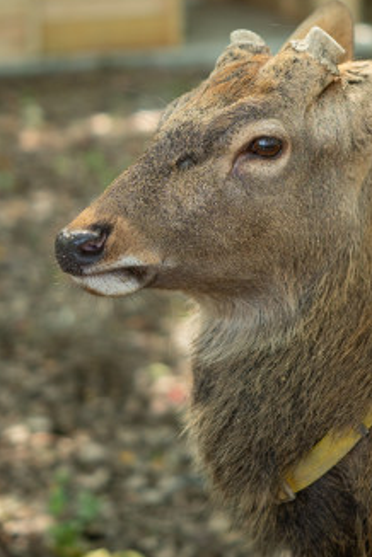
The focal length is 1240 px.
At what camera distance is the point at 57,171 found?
28.1ft

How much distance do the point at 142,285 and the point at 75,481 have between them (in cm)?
245

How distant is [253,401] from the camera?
3.01 meters

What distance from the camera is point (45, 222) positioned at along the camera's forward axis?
778cm

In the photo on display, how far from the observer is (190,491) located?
5297 millimetres

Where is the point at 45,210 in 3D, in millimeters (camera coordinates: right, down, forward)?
(-889, -435, 7933)

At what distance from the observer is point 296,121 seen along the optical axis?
3003 mm

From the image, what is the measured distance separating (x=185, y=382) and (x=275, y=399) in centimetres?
301

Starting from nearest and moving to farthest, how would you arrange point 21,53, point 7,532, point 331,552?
point 331,552 < point 7,532 < point 21,53

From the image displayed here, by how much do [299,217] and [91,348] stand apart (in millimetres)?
3441

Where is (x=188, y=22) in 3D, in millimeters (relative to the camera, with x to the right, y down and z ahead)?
(21, -2702, 12993)

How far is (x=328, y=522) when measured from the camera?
2.96m

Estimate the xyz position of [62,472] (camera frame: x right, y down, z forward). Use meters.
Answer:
(-0.51, 0.80, 5.33)

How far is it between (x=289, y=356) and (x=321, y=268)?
226 mm

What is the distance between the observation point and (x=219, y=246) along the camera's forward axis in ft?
9.82

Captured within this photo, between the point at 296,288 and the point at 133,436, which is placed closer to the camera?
the point at 296,288

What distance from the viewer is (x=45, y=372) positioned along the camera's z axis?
20.2 ft

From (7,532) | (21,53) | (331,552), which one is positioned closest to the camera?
(331,552)

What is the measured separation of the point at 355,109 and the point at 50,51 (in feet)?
28.6

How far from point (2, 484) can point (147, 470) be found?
0.61 meters

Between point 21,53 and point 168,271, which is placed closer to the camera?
point 168,271

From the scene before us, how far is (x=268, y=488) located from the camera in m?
2.98

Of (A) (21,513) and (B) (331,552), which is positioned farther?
(A) (21,513)
